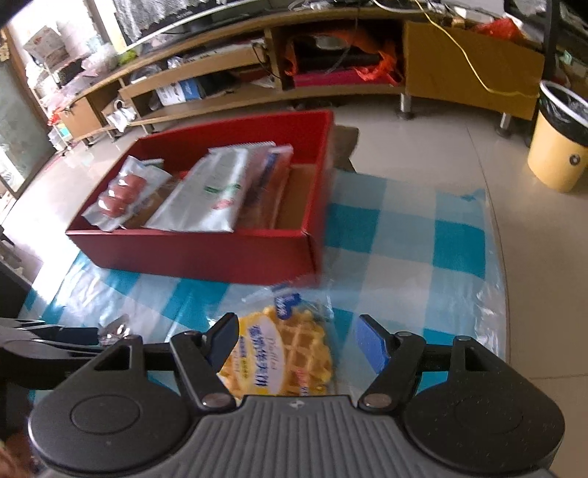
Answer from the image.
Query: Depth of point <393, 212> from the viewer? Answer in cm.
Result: 25.4
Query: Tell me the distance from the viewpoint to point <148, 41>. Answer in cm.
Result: 94.3
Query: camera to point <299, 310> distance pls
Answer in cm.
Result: 18.8
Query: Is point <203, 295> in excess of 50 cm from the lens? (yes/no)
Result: No.
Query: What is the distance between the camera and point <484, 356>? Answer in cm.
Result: 6.8
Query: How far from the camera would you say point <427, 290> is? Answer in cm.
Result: 20.2
